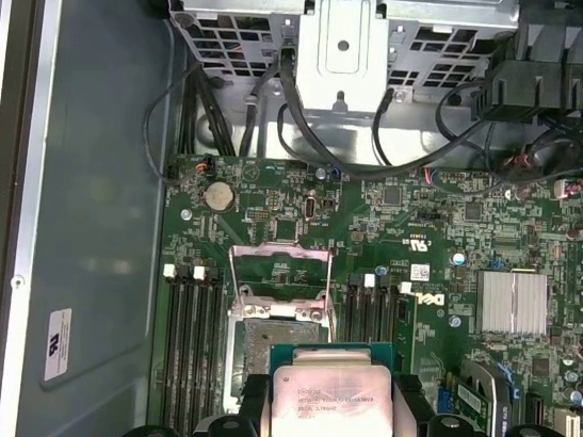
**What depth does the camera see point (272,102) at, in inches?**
about 12.8 inches

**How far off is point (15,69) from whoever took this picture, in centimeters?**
about 16.3 centimeters

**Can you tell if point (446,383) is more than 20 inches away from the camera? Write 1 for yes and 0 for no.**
0

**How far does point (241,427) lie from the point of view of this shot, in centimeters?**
about 10.6 centimeters

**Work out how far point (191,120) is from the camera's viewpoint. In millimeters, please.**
about 328 millimeters

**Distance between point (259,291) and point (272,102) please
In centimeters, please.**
about 14.2 centimeters

